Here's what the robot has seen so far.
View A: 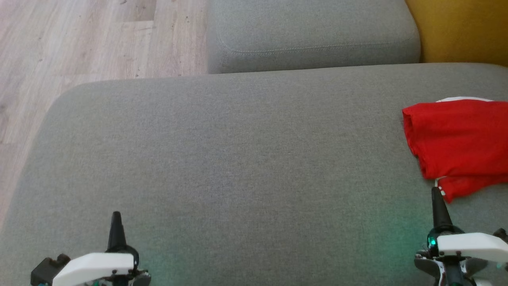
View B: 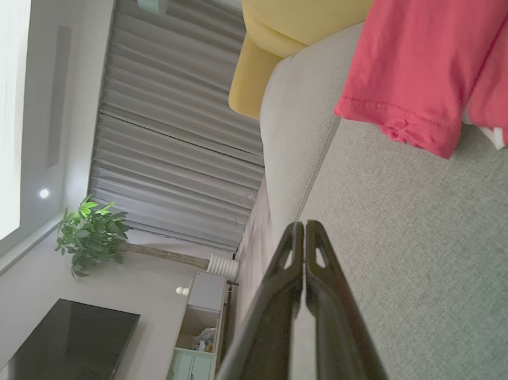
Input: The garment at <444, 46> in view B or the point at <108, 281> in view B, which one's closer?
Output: garment at <444, 46> in view B
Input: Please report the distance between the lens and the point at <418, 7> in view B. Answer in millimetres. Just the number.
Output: 171
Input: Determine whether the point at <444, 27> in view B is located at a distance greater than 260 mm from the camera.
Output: no
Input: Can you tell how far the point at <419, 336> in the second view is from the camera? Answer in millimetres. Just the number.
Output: 147
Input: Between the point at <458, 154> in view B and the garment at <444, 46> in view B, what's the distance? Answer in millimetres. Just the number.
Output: 60
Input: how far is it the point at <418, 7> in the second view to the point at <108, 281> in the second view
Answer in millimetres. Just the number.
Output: 3653
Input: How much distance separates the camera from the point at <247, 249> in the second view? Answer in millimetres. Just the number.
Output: 3383
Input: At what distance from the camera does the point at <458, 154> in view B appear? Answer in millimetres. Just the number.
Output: 156
